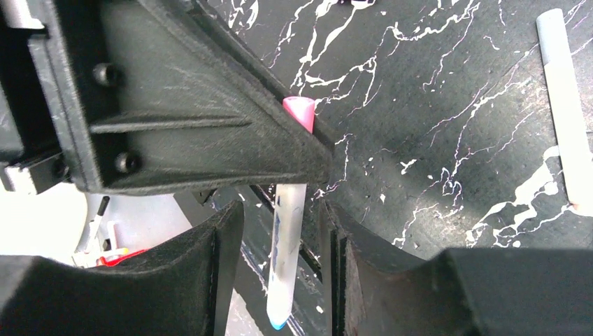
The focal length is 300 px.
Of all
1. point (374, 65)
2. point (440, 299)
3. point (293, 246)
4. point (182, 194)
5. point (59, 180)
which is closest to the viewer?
point (440, 299)

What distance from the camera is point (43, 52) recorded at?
3.21 inches

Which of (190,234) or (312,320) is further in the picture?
(312,320)

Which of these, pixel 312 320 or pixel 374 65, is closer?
pixel 374 65

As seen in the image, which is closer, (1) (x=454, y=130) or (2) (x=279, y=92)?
(2) (x=279, y=92)

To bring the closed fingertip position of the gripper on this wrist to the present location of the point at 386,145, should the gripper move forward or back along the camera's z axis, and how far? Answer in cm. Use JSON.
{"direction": "forward", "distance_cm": 10.4}

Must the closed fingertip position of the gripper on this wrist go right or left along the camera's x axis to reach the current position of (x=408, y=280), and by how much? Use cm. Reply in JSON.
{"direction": "right", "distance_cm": 2.4}

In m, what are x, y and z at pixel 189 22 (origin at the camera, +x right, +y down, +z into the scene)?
(-0.032, -0.045, 0.090)

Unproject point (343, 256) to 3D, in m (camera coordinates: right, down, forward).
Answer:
(0.014, 0.025, 0.088)

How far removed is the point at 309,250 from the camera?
310mm

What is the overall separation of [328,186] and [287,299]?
0.146 metres

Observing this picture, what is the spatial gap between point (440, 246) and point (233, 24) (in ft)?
1.006

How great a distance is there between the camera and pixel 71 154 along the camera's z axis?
0.095 metres

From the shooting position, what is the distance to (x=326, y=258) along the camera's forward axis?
12.2 cm

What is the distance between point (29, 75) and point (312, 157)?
9.0cm

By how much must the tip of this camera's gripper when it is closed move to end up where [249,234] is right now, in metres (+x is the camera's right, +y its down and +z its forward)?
(-0.047, 0.058, 0.209)

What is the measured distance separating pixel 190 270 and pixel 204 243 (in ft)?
0.044

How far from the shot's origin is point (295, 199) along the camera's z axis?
0.416ft

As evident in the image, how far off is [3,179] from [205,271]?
0.064m

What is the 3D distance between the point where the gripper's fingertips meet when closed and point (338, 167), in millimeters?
141

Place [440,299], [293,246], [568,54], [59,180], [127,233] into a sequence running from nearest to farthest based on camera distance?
[440,299] → [59,180] → [293,246] → [568,54] → [127,233]

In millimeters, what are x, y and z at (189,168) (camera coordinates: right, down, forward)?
(-39, -1, 111)

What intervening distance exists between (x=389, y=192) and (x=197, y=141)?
189mm

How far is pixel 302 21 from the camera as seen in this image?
11.30 inches

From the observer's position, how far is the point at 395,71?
0.243 m

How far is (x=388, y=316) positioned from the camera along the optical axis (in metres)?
0.057

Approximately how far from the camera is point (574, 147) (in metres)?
0.181
